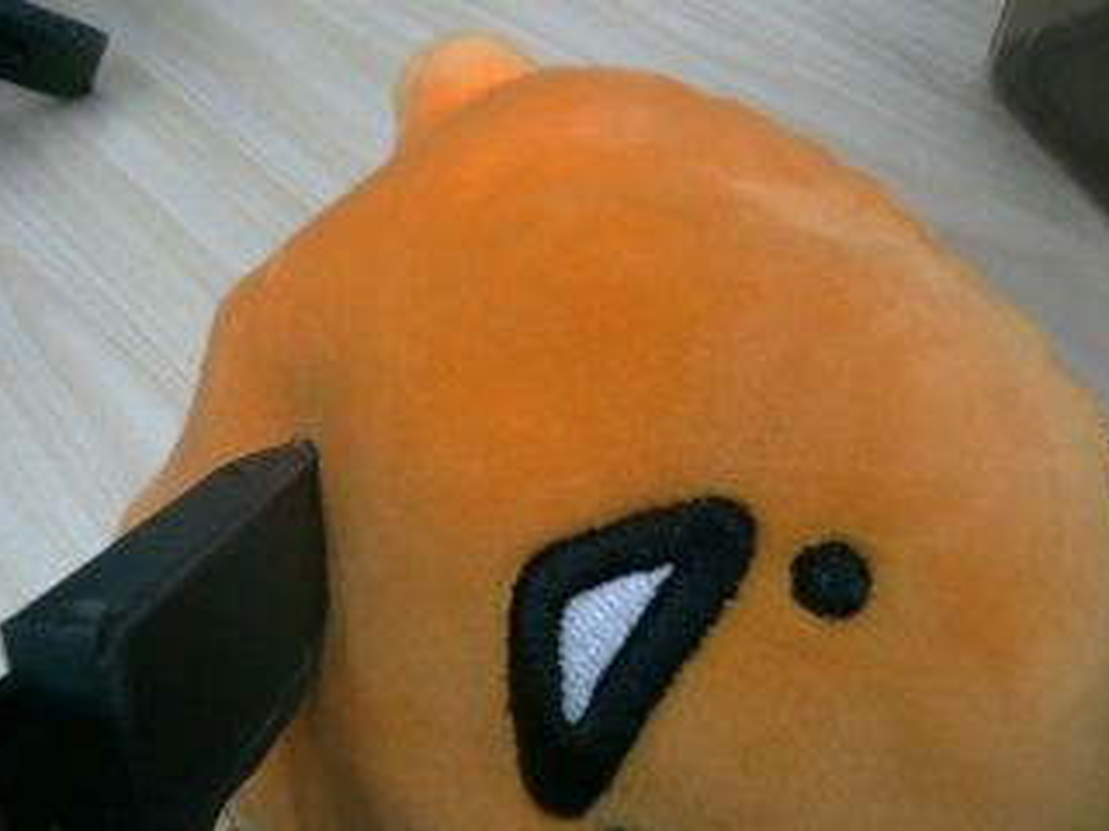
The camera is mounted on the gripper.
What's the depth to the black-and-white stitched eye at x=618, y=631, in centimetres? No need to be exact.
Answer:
About 7 centimetres.
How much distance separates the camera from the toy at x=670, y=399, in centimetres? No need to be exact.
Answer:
About 7 centimetres.
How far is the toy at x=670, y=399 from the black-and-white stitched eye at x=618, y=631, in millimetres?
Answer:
About 23 millimetres.
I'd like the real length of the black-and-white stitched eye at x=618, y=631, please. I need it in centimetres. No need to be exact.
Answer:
About 3 centimetres.
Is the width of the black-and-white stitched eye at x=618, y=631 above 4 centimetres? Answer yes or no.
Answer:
No.
